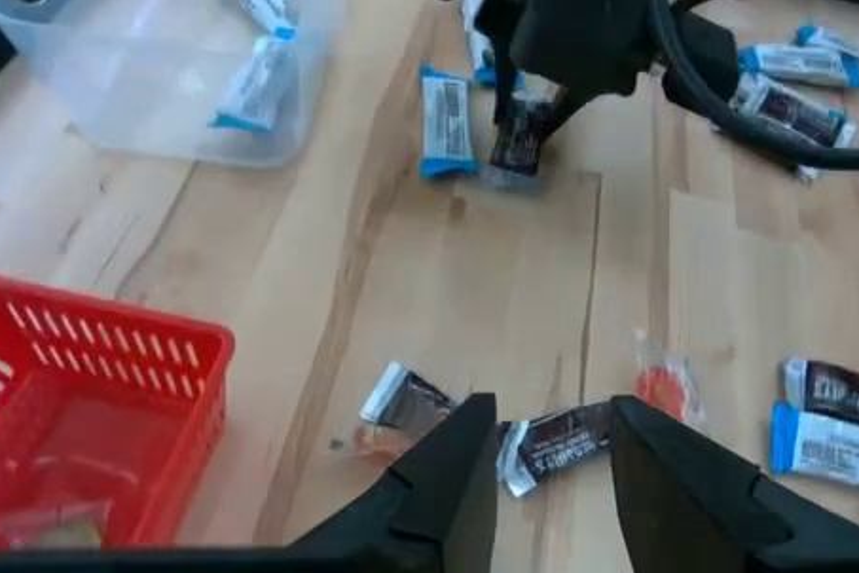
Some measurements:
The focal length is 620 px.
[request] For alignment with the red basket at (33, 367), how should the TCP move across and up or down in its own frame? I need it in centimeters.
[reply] You'd move 20.9 centimeters to the left and 5.4 centimeters down.
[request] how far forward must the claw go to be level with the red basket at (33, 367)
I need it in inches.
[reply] Close to 5.4 inches.
